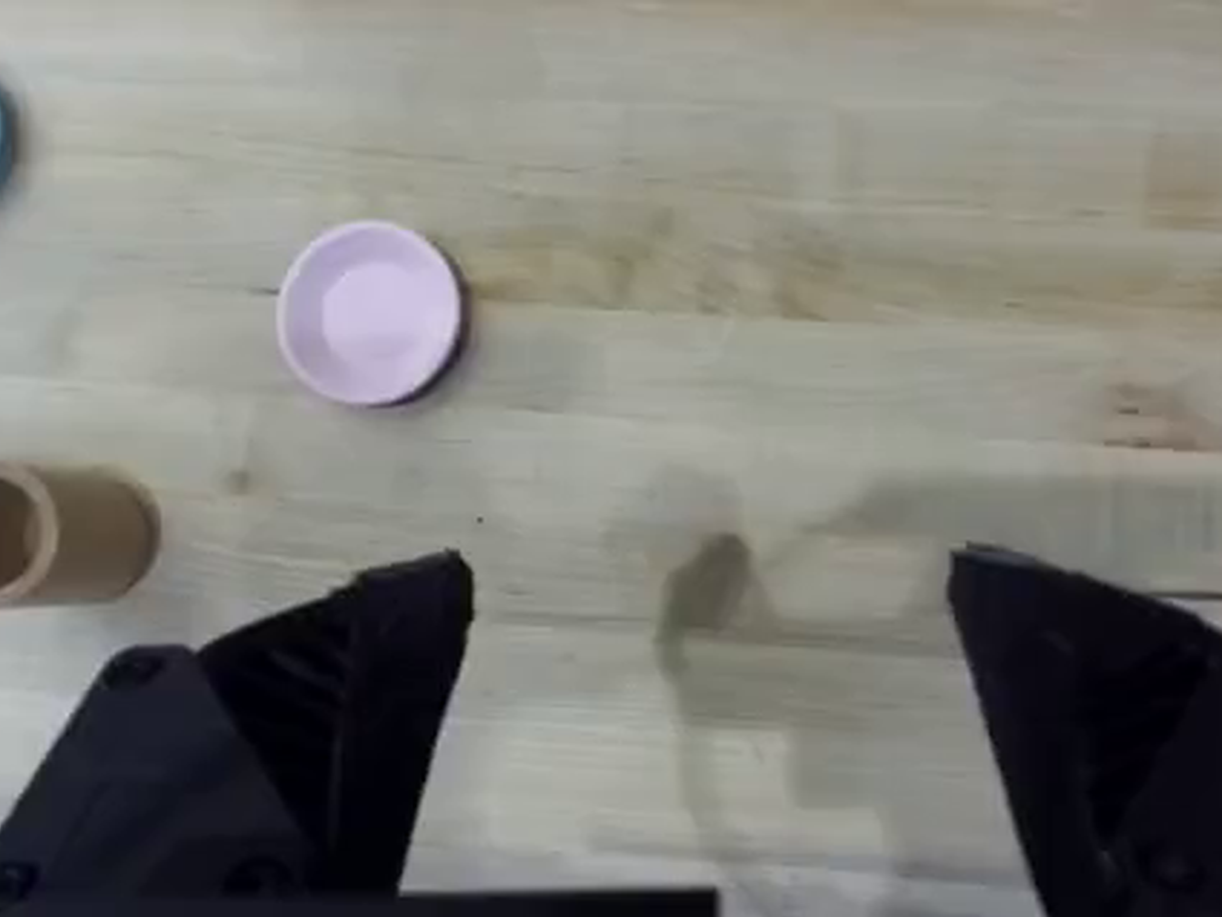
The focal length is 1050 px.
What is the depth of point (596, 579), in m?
0.442
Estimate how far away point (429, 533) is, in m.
0.449
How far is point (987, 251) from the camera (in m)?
0.439
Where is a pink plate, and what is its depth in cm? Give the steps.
Position in the image: (369, 311)
Edges: (277, 314), (467, 314)
Span in the image = 467 - 277 = 190 px
Physical span: about 8.2 cm
Distance = focal length * physical span / span in the image = 1050 * 8.2 / 190 = 45.3 cm
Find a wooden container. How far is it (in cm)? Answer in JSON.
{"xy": [38, 538], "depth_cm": 44.3}
